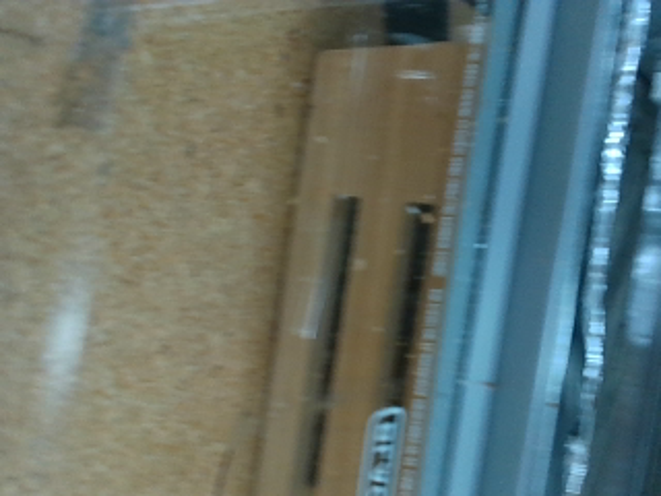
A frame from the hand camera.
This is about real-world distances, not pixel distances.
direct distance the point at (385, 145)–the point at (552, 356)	7.3 cm
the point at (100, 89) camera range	13.9 cm
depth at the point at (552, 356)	16.1 cm
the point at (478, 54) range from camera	16.3 cm
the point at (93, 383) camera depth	15.0 cm
